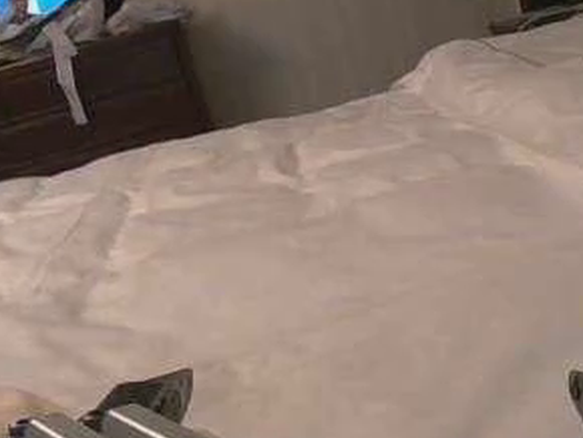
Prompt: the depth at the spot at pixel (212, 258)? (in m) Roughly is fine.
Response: 0.89 m

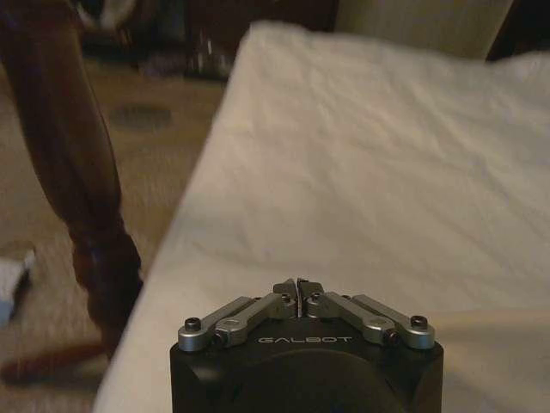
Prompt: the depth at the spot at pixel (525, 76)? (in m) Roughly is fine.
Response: 1.36 m

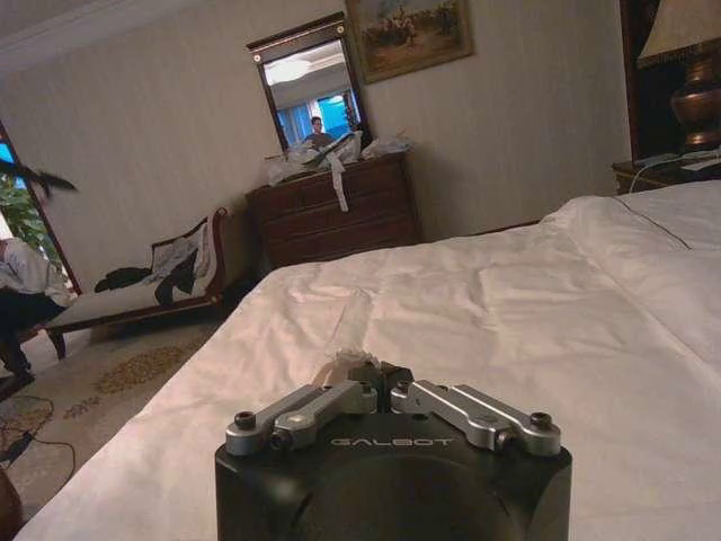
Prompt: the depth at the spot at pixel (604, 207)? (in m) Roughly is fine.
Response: 1.26 m

